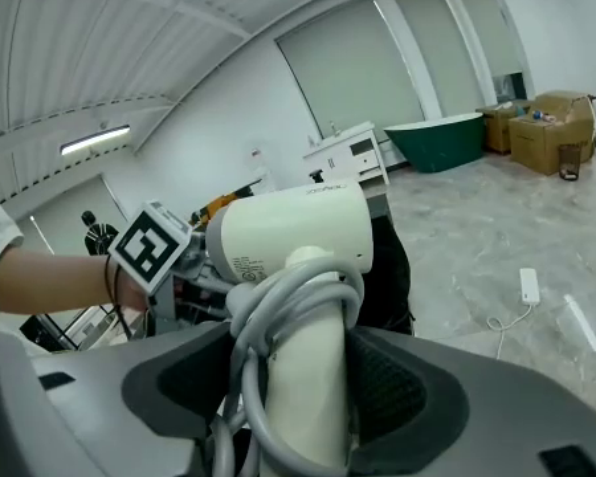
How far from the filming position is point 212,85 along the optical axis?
2756 mm

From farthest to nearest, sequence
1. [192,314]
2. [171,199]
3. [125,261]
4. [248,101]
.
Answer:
[171,199]
[248,101]
[192,314]
[125,261]

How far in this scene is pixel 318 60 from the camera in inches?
91.54

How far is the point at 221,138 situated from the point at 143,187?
2583mm

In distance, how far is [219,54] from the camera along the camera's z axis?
226.0cm

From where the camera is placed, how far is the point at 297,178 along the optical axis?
3314mm

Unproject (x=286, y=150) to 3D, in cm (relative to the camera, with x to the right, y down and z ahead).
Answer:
(-18.0, -144.6, 311.0)

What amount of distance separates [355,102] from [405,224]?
6.860ft

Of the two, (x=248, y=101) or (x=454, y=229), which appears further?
(x=248, y=101)

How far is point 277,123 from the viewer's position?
291.8 centimetres

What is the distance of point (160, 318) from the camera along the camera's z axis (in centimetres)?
18.6

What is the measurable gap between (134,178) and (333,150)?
461.9 centimetres

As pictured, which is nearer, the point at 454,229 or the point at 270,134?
the point at 454,229

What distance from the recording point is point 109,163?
131.01 inches

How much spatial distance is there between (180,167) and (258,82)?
96.81 inches

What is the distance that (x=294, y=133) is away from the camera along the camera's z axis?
293.5cm

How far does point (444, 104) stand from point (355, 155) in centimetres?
161.6

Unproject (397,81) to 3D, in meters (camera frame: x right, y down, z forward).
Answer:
(1.440, -2.202, 2.219)

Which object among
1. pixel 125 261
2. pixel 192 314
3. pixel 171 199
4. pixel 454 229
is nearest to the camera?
pixel 125 261

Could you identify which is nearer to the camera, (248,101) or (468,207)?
(468,207)

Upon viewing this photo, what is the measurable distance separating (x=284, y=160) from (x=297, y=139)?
0.423 m

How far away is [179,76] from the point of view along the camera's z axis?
243.0 centimetres

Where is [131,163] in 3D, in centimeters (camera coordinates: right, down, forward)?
(-402.2, -177.6, 380.4)
